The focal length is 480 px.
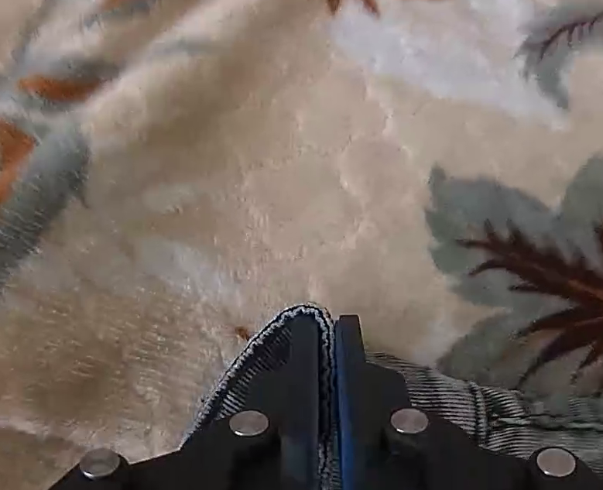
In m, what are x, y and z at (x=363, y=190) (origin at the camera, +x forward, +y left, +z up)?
(0.154, -0.020, 0.018)

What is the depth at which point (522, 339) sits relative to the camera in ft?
0.477

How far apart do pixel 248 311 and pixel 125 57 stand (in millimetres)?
88

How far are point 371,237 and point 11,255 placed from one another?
0.345 feet

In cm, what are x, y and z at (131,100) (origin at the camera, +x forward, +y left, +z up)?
(12.9, 5.0, 4.2)

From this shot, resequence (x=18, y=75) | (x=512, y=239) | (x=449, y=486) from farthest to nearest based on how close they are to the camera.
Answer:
(x=512, y=239) > (x=18, y=75) > (x=449, y=486)

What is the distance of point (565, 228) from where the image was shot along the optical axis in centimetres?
16.3

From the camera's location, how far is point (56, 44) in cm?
13.7

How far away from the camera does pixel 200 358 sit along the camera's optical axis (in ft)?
0.413

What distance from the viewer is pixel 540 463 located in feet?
0.209

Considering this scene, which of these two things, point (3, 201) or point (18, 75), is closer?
point (3, 201)

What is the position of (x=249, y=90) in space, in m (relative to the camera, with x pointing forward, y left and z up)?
(0.155, 0.018, 0.052)

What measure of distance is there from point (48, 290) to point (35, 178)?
0.029 m

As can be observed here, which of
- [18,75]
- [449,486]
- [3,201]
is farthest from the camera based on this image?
[18,75]

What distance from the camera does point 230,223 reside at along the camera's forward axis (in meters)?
0.140

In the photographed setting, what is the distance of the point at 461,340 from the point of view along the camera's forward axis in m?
0.142

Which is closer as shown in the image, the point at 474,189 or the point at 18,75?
the point at 18,75

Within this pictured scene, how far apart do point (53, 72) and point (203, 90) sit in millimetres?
51

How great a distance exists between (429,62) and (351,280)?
102 millimetres

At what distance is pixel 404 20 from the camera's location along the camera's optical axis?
188 mm

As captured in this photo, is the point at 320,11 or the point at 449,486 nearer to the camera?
the point at 449,486

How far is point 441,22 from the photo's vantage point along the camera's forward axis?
0.632 feet

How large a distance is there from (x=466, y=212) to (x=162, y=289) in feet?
0.339
